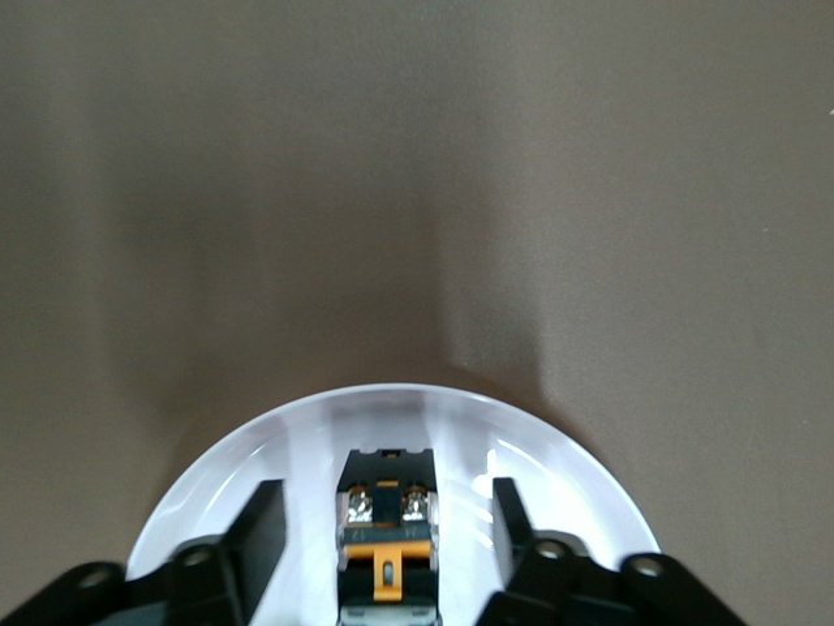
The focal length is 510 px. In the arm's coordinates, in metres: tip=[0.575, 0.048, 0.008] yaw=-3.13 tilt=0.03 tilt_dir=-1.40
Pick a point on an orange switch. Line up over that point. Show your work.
Orange switch: at (387, 535)
Going straight down, the gripper lands at: (387, 498)
Gap right in the picture ≈ 0.002 m
Gap up in the picture ≈ 0.002 m
Picture right, in the arm's axes = (cos(yaw), sin(yaw)) = (cos(-3.13), sin(-3.13)) = (-1.000, -0.012)
Picture up, in the arm's axes = (-sin(yaw), cos(yaw)) = (0.012, -1.000)
Move = gap right × picture right + gap up × picture up = 0.002 × (-1.000, -0.012) + 0.002 × (0.012, -1.000) = (-0.002, -0.002) m
Goal = tip + move = (0.575, 0.048) + (-0.002, -0.002) = (0.573, 0.046) m
Length of the move = √((-0.002)² + (-0.002)²) = 0.003 m
Lined up before moving (within 0.02 m)? 0.003 < 0.02, so yes
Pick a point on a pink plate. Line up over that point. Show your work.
Pink plate: at (222, 476)
Going straight down, the gripper lands at: (387, 498)
Gap right in the picture ≈ -0.053 m
Gap up in the picture ≈ 0.009 m
Picture right, in the arm's axes = (cos(yaw), sin(yaw)) = (cos(-3.13), sin(-3.13)) = (-1.000, -0.012)
Picture up, in the arm's axes = (-sin(yaw), cos(yaw)) = (0.012, -1.000)
Move = gap right × picture right + gap up × picture up = -0.053 × (-1.000, -0.012) + 0.009 × (0.012, -1.000) = (0.053, -0.008) m
Goal = tip + move = (0.575, 0.048) + (0.053, -0.008) = (0.628, 0.040) m
Length of the move = √(0.053² + (-0.008)²) = 0.054 m
Lined up before moving (within 0.02 m)? 0.054 ≥ 0.02, so no
